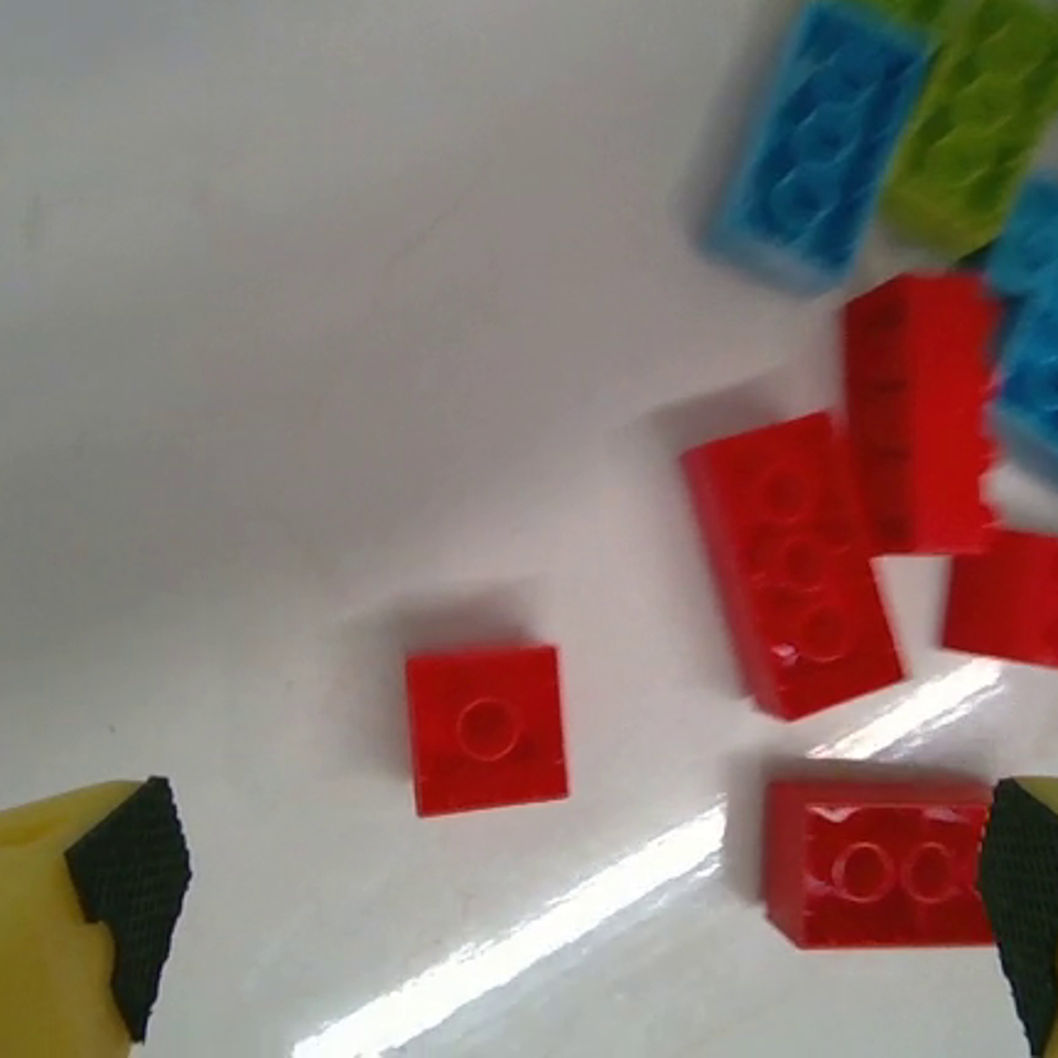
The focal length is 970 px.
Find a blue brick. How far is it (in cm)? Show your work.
Position in the image: (801, 197)
Edges: (768, 279), (875, 12)
Apparent size = √((875 - 768)² + (279 - 12)²) = 288 px
Physical size ≈ 6.7 cm
Depth = focal length · physical size / apparent size = 970 · 6.7 / 288 = 22.6 cm
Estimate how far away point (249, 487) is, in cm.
21.3
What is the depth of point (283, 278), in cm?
21.9
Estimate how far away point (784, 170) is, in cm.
22.5
